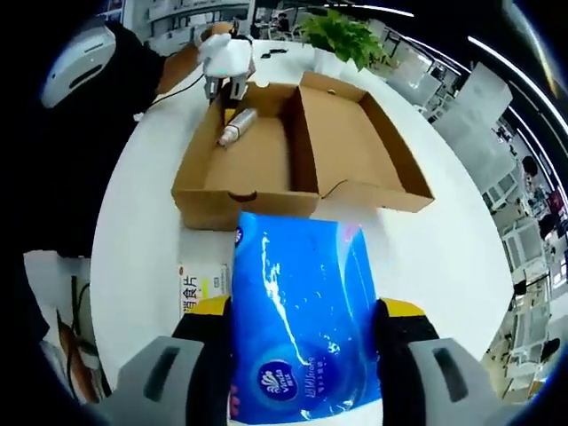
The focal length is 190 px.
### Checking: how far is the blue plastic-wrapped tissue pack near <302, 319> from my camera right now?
Estimated at 7.8 cm.

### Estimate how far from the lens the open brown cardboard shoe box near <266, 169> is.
Its depth is about 31.2 cm.

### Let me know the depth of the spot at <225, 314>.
Estimated at 8.3 cm.

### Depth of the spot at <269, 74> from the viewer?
That's 55.2 cm.

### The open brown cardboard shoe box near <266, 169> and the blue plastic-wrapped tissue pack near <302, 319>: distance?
They're about 27.3 cm apart.

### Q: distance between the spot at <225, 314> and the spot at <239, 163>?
About 27.3 cm.

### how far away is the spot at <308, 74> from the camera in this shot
Looks like 30.7 cm.

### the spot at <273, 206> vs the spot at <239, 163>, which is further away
The spot at <239, 163> sits farther back.

